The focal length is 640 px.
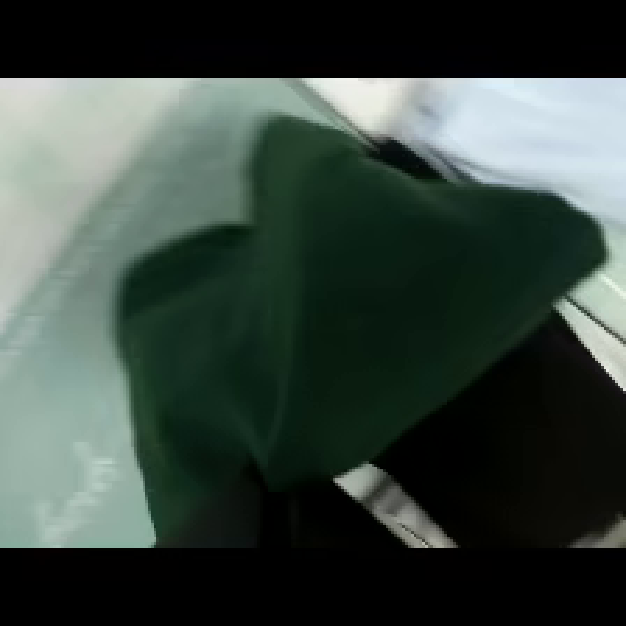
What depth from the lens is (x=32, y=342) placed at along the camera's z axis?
54.9 centimetres

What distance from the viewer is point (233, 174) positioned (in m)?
0.502

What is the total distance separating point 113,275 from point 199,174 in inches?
4.25

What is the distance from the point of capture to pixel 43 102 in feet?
1.718

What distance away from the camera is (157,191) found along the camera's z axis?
0.517m

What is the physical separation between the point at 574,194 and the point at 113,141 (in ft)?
1.168

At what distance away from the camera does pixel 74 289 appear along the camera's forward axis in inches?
21.18

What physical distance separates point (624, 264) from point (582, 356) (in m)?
0.073

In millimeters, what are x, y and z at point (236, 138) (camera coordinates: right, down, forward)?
(-28, -164, 502)

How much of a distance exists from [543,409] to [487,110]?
0.735 ft

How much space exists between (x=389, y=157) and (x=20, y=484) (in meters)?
0.414

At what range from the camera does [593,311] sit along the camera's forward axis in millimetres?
474

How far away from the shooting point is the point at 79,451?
555 mm

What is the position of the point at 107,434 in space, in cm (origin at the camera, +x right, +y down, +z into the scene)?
(-14.1, 7.4, 54.9)

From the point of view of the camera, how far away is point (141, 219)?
0.522m

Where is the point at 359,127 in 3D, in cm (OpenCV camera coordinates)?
(6.6, -16.7, 48.4)

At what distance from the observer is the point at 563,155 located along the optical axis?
0.464 metres

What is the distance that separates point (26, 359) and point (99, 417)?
0.081 meters
